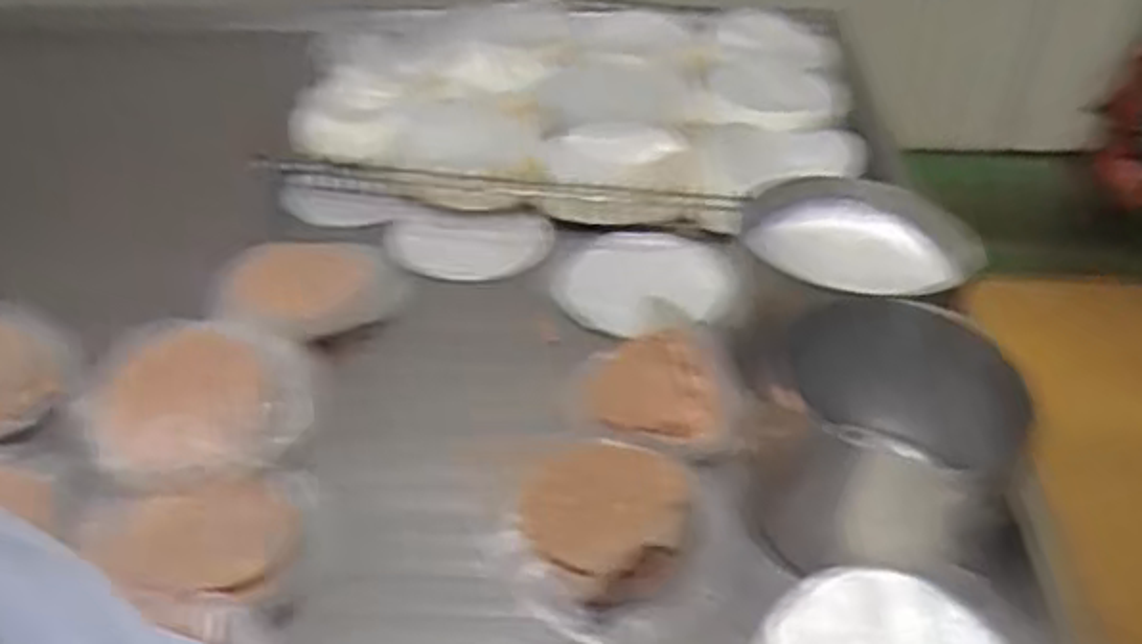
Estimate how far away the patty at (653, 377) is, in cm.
68.7
